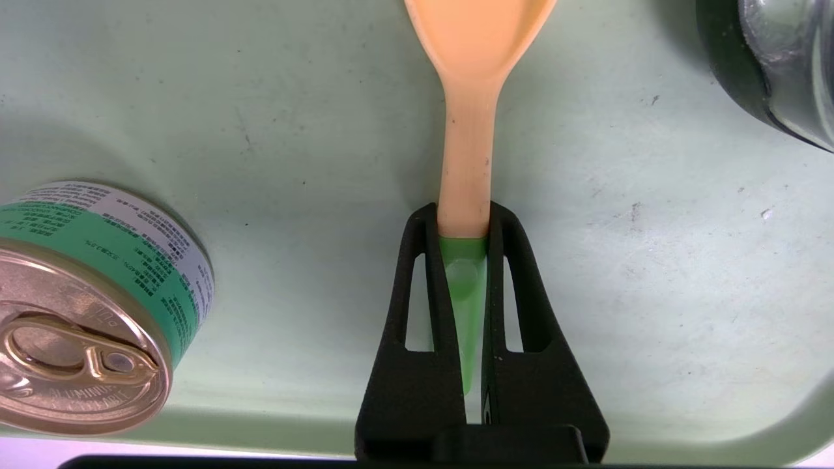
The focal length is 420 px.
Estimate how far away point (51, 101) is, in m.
0.101
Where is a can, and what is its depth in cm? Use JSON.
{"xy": [108, 277], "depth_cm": 9.1}
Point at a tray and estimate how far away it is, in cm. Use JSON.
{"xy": [250, 108], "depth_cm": 10.2}
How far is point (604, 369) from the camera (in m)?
0.154
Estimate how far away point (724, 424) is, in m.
0.174
